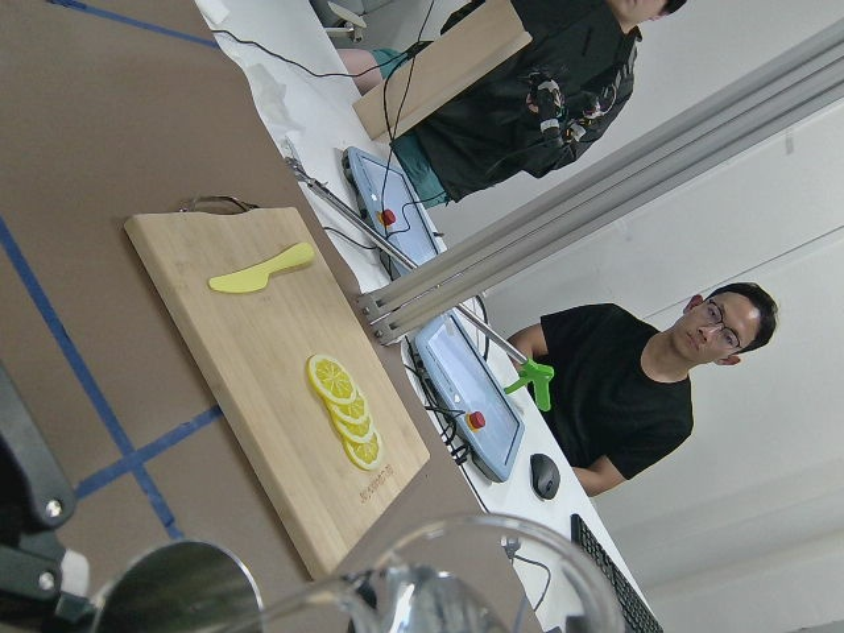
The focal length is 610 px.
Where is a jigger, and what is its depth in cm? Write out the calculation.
Position in the image: (178, 587)
Endpoints: (112, 586), (256, 586)
Apparent size = 256 - 112 = 144 px
True size ≈ 5.1 cm
Depth = focal length · true size / apparent size = 610 · 5.1 / 144 = 21.6 cm
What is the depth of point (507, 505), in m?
1.08
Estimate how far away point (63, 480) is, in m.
0.23
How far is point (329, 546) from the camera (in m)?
0.50
